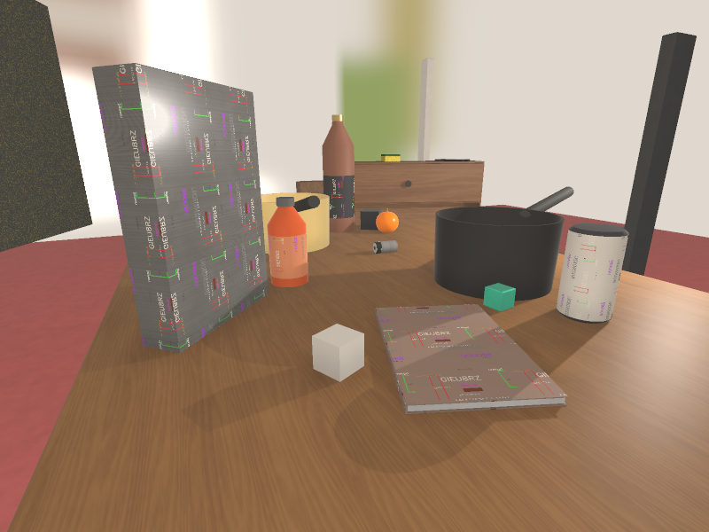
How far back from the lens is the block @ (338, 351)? 37 cm
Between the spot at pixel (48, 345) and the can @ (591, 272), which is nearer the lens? the can @ (591, 272)
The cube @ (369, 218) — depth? 110 cm
